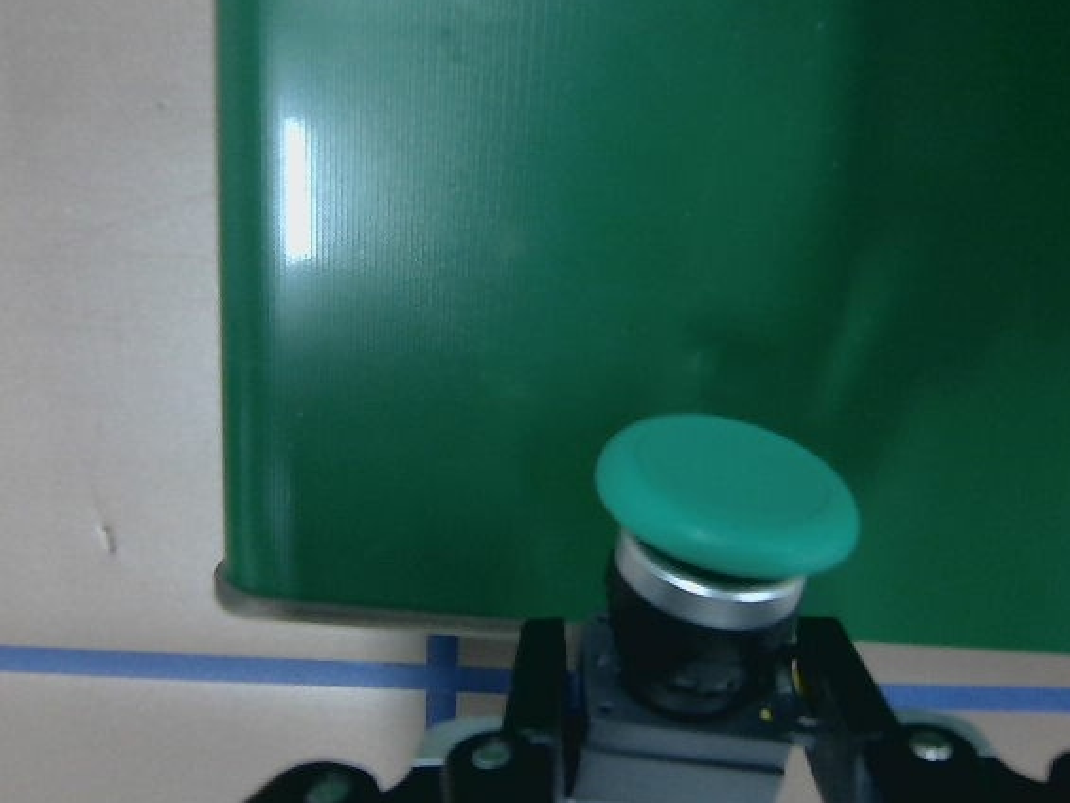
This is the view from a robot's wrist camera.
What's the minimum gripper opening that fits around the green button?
Looks like 0.042 m.

